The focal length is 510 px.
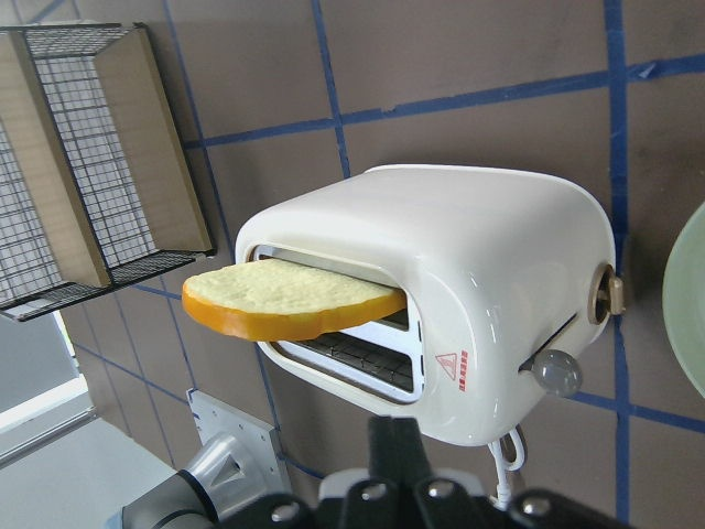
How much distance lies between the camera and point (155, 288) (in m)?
0.905

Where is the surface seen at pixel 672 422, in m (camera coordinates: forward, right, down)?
(0.364, 0.226, 0.116)

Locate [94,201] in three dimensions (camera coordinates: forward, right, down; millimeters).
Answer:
(789, -411, -93)

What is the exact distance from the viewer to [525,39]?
1.124 ft

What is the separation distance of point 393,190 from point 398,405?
0.147 metres

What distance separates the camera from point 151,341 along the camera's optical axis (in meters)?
1.018

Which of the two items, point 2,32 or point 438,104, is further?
point 2,32

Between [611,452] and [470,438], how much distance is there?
201 mm

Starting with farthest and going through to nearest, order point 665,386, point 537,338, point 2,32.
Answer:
point 2,32
point 665,386
point 537,338

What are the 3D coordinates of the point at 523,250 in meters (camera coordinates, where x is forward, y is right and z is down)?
(0.270, 0.087, -0.006)

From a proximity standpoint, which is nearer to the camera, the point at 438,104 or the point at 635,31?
the point at 635,31

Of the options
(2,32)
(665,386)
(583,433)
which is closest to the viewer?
(665,386)

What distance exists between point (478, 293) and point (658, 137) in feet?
0.549

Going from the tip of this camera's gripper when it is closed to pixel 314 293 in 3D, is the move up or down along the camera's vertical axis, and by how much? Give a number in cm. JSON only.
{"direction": "up", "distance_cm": 4.3}

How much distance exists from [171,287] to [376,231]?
2.187 feet

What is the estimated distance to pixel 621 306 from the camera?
12.49 inches

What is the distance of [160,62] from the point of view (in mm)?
649

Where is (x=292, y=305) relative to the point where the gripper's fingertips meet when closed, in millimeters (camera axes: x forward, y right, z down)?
(98, -44, -37)

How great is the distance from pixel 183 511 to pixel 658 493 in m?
0.632

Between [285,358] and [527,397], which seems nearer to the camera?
[527,397]

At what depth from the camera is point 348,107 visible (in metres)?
0.468

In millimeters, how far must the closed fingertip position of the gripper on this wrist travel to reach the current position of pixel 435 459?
429

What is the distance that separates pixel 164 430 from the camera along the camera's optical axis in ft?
3.767

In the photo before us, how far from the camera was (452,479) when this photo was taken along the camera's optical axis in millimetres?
116

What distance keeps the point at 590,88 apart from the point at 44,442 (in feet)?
5.378

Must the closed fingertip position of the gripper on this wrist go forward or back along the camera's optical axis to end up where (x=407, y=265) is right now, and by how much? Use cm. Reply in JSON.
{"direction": "forward", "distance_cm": 10.5}

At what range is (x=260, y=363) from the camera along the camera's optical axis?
0.744 m
